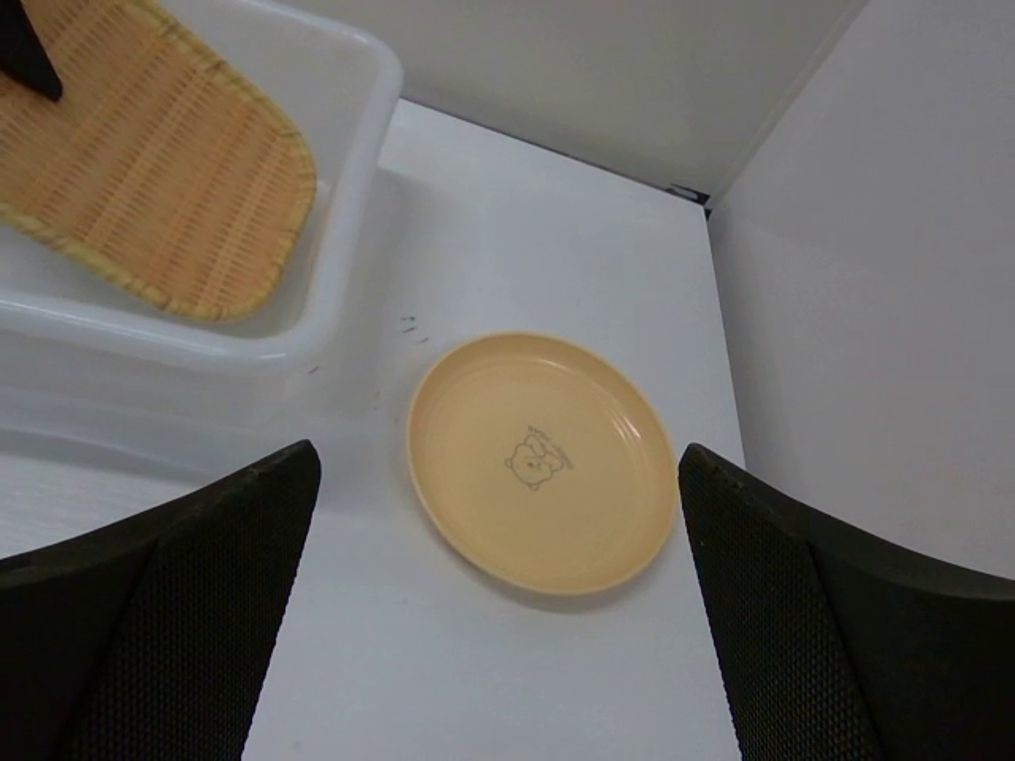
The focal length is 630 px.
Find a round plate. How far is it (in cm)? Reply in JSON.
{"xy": [544, 466], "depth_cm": 44.4}
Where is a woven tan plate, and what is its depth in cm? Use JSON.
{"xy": [167, 178], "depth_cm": 39.1}
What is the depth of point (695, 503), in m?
0.134
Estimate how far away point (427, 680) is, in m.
0.345
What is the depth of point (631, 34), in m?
0.596
